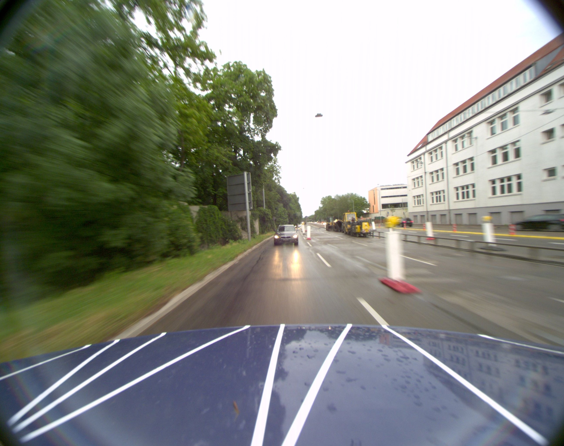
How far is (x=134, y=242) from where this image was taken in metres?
6.16

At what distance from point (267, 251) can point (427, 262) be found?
784 centimetres

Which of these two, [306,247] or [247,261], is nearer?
[247,261]

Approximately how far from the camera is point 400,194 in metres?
76.0

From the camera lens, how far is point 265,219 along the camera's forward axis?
1375 inches

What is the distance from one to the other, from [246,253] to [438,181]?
1577 inches

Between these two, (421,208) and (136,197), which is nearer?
(136,197)

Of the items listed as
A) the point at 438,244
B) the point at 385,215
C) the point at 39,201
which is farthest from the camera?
the point at 385,215

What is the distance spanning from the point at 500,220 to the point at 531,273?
27034mm

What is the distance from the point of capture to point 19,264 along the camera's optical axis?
4.93 meters

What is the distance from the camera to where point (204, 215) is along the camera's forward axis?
53.0ft

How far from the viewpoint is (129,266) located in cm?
691

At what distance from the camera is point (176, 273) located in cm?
602

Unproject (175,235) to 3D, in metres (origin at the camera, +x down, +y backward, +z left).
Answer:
(0.44, -8.34, 4.53)

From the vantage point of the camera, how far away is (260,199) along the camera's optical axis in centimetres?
4113

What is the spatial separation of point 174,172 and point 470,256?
12130 mm

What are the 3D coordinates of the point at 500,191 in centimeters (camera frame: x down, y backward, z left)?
(-415, -2458, -2700)

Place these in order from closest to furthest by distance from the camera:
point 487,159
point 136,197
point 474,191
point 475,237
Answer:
point 136,197
point 475,237
point 487,159
point 474,191

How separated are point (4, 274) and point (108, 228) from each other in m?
2.14

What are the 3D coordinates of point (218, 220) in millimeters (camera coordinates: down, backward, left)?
(-431, -17589, 5757)

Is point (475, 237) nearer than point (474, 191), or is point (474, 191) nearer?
point (475, 237)

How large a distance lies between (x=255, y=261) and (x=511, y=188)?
34.4 meters

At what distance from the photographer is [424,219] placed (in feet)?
130
